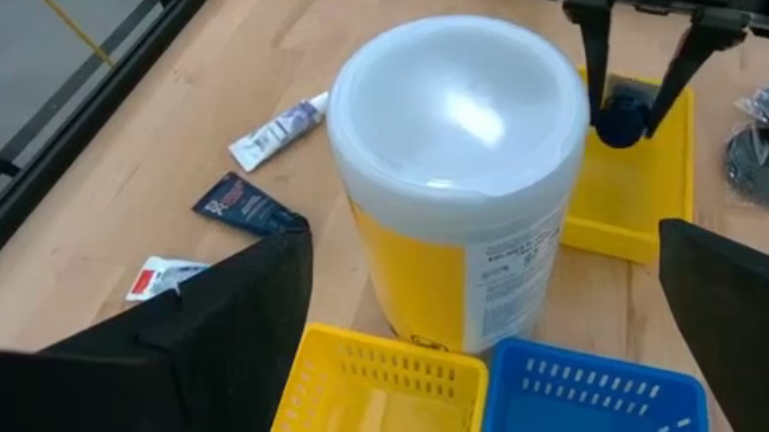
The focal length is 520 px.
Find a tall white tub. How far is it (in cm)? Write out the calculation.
Position in the image: (461, 166)
Endpoints: (334, 155), (567, 205)
Size in pixels = sqrt((567 - 334)**2 + (205 - 155)**2) = 238 px
Real size ~ 9.4 cm
Distance = focal length * real size / size in pixels = 520 * 9.4 / 238 = 20.5 cm
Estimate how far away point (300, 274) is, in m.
0.097
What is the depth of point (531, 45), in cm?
22.5
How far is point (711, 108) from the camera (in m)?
0.479
